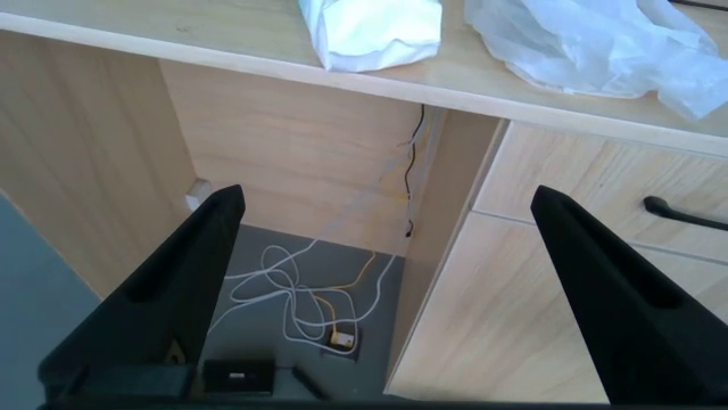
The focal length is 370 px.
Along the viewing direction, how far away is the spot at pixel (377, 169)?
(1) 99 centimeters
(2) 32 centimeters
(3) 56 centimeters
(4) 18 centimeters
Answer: (1)
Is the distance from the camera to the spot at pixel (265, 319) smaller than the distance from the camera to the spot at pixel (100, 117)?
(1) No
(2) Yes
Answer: (1)
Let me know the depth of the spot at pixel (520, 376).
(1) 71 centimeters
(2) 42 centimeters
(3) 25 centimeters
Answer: (1)
